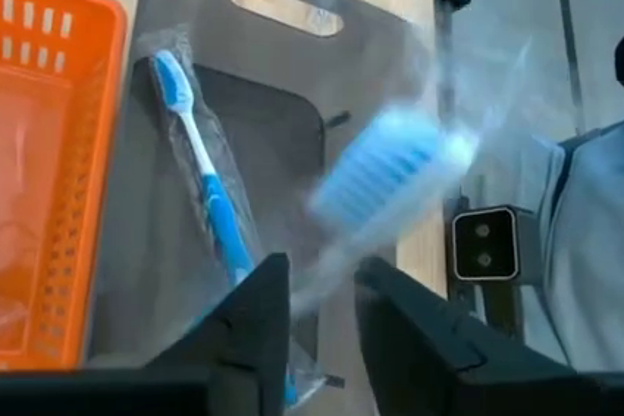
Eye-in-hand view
the blue toothbrush at <234, 240> offset from the jaw tips along pointing direction = 11.1 centimeters
forward reach from fingertips to the orange bin at <12, 38> = 10.8 centimeters
L/R of the orange bin at <12, 38> w.r.t. gripper = Left
lateral correction for the blue toothbrush at <234, 240> = Left
